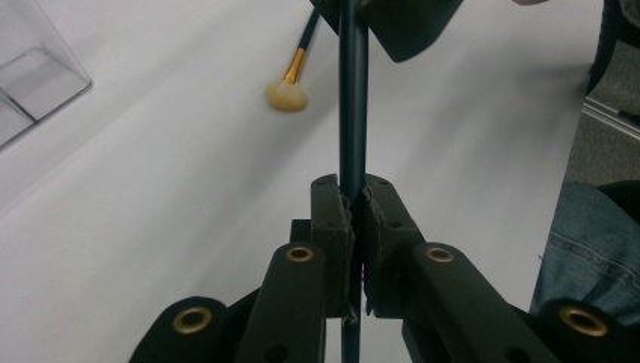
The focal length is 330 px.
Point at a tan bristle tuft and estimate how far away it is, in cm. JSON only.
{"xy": [286, 94], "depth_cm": 22.1}
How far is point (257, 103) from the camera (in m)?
0.226
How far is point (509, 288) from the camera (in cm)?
18.5
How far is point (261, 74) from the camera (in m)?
0.238
